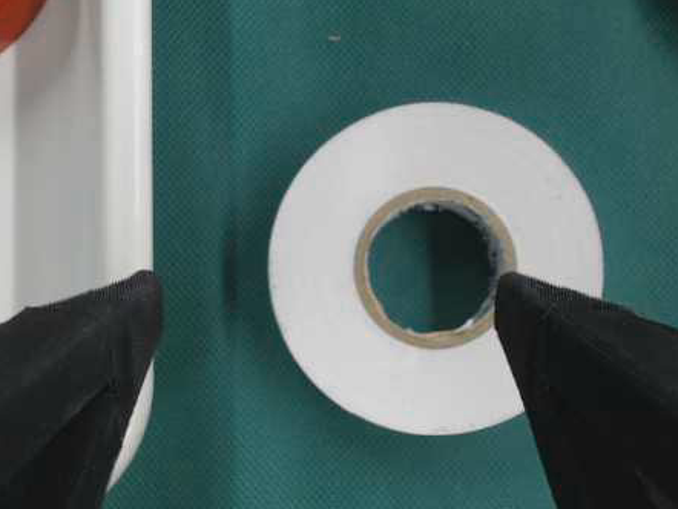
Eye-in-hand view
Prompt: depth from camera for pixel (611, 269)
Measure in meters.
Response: 0.237

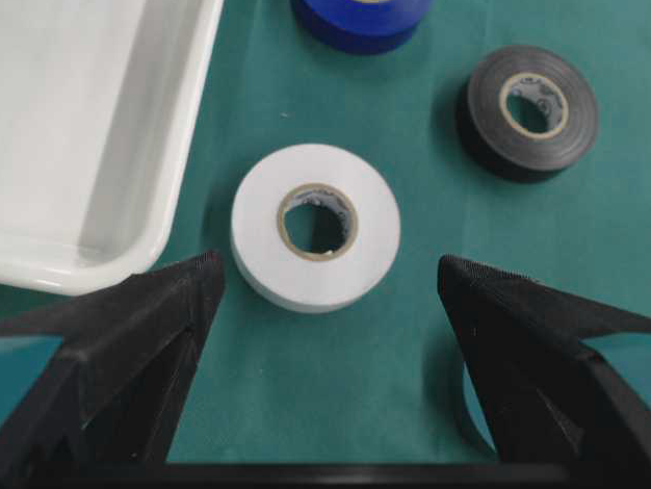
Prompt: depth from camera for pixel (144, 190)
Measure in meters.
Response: 0.276

